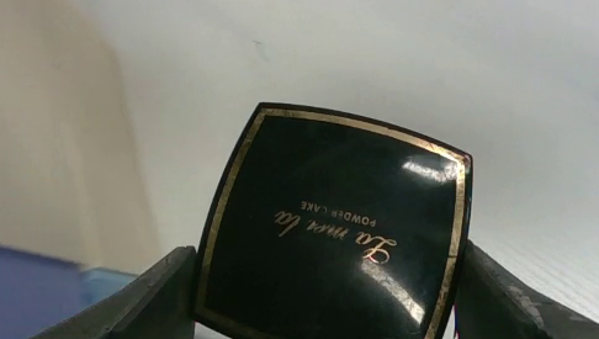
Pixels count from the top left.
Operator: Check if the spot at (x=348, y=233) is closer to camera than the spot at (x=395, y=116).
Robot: yep
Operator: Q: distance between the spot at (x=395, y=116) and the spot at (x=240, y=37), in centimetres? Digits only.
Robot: 11.6
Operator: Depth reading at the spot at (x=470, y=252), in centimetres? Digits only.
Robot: 13.0
